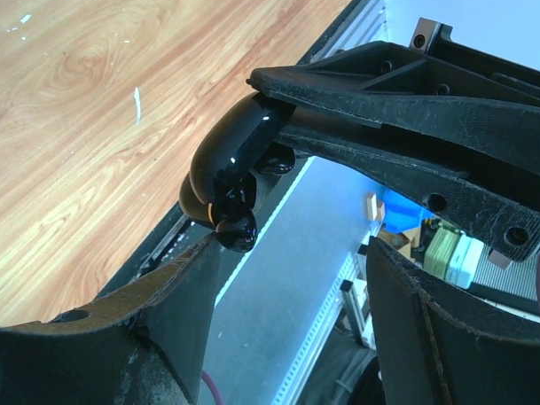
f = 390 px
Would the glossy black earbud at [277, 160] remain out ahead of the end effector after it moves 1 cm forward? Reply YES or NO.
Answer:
YES
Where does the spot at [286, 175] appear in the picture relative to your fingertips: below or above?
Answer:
above
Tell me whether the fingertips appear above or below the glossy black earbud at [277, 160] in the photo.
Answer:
below
